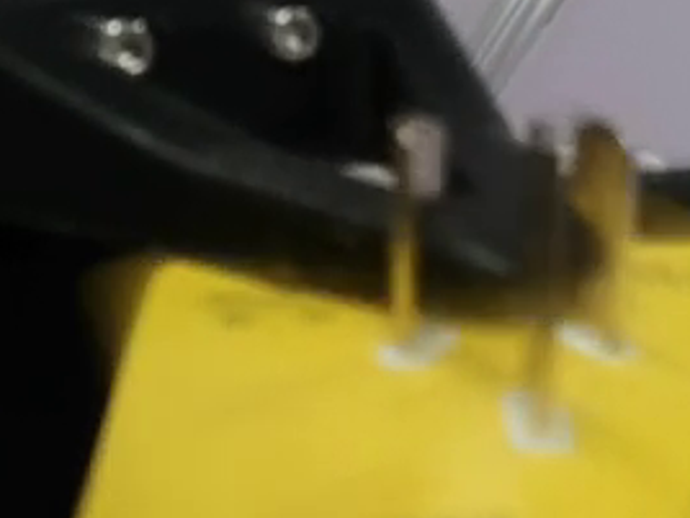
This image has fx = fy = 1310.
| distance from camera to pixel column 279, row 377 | 9.6 cm. |
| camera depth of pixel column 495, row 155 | 12.4 cm. |
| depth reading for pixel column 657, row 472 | 8.1 cm. |
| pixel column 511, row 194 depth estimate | 11.5 cm. |
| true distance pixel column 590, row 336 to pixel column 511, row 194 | 2.1 cm. |
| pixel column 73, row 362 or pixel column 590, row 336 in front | Pixel column 590, row 336. |
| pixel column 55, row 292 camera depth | 15.9 cm. |
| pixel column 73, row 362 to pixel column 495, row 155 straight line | 6.5 cm. |
